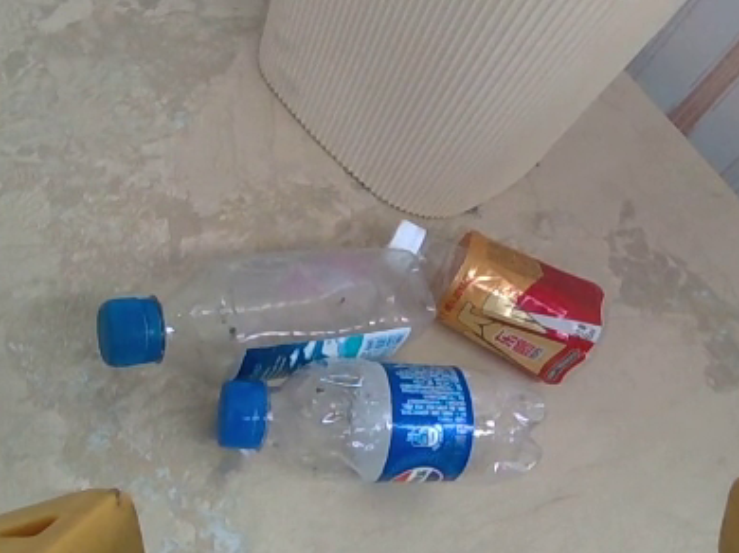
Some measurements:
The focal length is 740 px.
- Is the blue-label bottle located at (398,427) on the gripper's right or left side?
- left
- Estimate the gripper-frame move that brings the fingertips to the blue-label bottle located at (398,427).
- left 1.1 cm; down 14.7 cm; forward 19.3 cm
